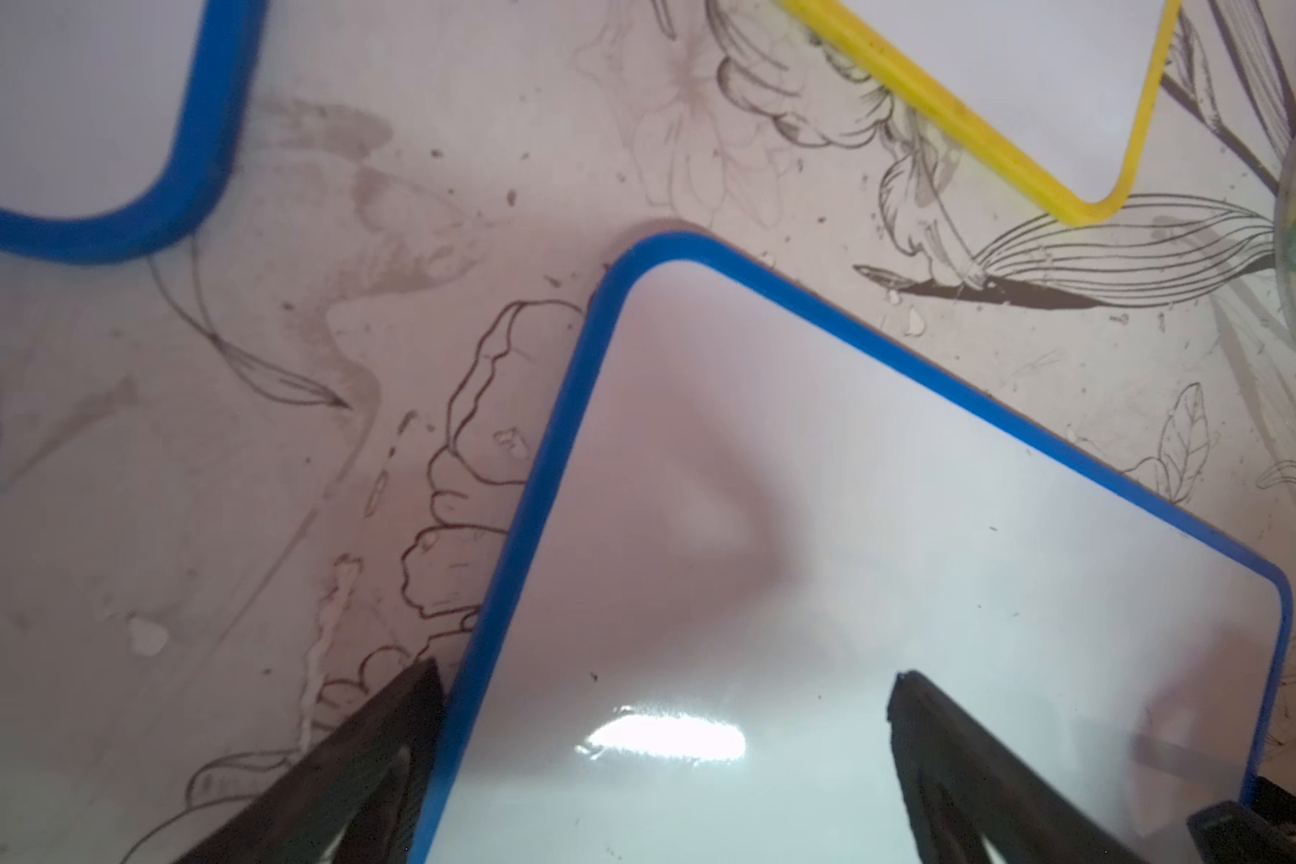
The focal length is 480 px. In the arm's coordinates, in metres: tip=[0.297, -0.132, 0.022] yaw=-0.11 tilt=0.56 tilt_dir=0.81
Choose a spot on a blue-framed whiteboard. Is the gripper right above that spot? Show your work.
Blue-framed whiteboard: at (127, 79)
Spot straight below the gripper: (646, 661)
Offset right in the picture ≈ -0.086 m
Offset up in the picture ≈ 0.102 m
Picture right, in the arm's axes = (cos(yaw), sin(yaw)) = (cos(-0.11), sin(-0.11)) = (0.994, -0.110)
Picture up, in the arm's axes = (-sin(yaw), cos(yaw)) = (0.110, 0.994)
Move = offset right × picture right + offset up × picture up = -0.086 × (0.994, -0.110) + 0.102 × (0.110, 0.994) = (-0.074, 0.111) m
Goal = tip + move = (0.297, -0.132) + (-0.074, 0.111) = (0.223, -0.021) m
Distance to move = √((-0.074)² + 0.111²) = 0.133 m
Lined up (within 0.02 m)? 0.133 ≥ 0.02, so no
